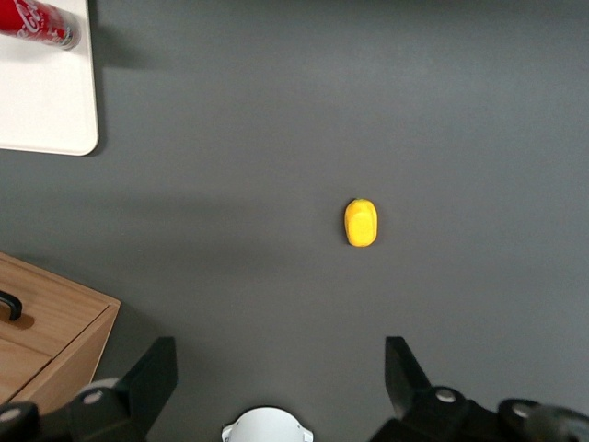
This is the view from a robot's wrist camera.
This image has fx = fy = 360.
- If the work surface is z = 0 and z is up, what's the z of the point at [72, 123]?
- It's 0.0 inches up.
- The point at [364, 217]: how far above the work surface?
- Its height is 1.6 inches.
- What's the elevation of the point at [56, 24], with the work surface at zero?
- It's 1.8 inches up.
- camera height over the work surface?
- The camera is at 22.2 inches.
